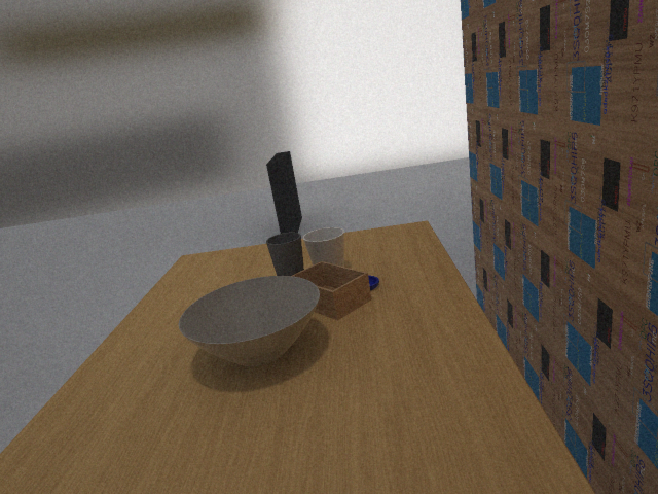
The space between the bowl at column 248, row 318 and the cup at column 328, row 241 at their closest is 6.1 in.
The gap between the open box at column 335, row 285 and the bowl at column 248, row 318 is 1.4 in.
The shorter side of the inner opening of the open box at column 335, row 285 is 3.1 in.
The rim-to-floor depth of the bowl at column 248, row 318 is 3.1 in.
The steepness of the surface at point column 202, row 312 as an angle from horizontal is 57°.
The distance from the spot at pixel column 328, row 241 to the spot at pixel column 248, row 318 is 9.4 in.
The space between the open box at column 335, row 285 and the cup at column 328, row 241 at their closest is 1.2 in.
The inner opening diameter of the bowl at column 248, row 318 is 8.4 in.
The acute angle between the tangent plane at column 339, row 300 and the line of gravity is 1°.
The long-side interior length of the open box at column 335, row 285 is 4.6 in.
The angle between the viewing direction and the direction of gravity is 71°.
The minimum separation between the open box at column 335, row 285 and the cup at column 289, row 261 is 0.5 in.
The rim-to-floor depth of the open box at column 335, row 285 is 2.0 in.
